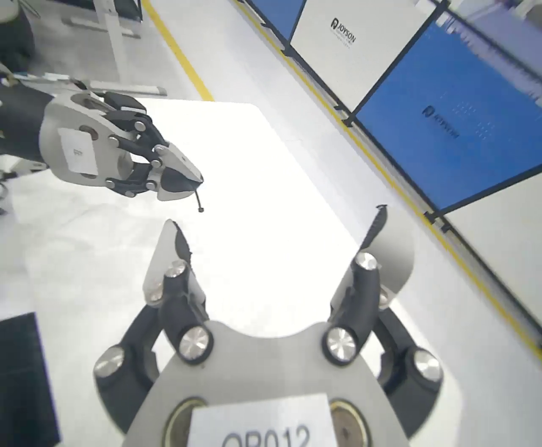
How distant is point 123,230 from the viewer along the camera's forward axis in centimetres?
31.6

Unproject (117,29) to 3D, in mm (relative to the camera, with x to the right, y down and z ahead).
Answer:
(-895, -1038, 1053)

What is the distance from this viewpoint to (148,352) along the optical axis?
0.07 metres

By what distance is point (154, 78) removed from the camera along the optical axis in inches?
57.93

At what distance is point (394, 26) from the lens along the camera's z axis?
5.698ft

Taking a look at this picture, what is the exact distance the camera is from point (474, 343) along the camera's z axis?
4.699 feet

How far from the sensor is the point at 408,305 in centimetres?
136.9

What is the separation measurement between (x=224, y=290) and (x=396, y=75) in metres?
2.42

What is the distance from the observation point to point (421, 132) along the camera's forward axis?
5.923ft

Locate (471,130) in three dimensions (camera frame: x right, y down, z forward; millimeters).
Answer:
(1593, -675, 1552)

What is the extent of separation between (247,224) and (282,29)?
321.3 centimetres

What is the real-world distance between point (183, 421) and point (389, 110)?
249.9cm

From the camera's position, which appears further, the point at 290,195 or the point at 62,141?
the point at 290,195

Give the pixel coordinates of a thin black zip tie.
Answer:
[199,199]

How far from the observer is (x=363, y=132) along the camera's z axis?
2.22 m

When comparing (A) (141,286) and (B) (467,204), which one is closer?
(A) (141,286)

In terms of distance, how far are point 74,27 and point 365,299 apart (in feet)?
8.32

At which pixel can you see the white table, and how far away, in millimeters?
[276, 160], 560 millimeters

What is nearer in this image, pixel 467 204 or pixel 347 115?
pixel 467 204
